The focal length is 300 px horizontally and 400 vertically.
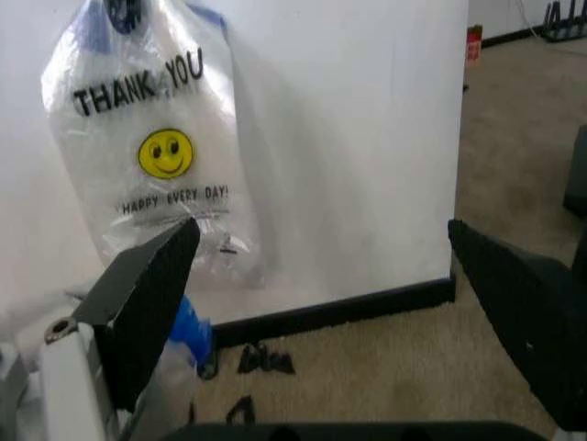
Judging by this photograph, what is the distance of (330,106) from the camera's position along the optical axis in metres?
0.508

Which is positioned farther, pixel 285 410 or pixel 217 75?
pixel 285 410

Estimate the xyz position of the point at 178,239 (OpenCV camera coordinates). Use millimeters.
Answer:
(-39, 4, 103)

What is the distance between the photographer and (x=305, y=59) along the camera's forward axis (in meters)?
0.482

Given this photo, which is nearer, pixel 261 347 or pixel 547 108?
pixel 261 347

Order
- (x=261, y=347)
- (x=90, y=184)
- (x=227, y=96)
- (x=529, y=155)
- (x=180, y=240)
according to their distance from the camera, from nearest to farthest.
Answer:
(x=180, y=240) < (x=227, y=96) < (x=90, y=184) < (x=261, y=347) < (x=529, y=155)

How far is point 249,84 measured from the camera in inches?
19.41

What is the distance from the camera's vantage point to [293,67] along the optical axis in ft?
1.591

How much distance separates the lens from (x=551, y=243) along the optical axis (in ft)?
2.454

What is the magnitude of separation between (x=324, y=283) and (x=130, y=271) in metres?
0.572

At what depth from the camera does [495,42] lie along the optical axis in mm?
2349

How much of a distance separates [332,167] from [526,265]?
472 millimetres

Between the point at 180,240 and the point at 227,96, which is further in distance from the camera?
the point at 227,96

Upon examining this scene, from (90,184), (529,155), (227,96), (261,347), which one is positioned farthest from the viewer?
(529,155)

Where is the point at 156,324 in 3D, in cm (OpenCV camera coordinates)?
(-3.9, 2.2, 8.7)

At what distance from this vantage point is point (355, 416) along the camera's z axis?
53.1 cm

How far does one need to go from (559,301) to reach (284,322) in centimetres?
61.7

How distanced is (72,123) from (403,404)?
65.3cm

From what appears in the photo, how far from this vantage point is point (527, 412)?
1.576 ft

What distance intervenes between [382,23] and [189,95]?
12.11 inches

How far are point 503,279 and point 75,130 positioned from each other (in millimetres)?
567

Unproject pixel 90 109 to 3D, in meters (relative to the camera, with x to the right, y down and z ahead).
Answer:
(-0.313, -0.133, 0.461)

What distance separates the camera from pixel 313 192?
563mm
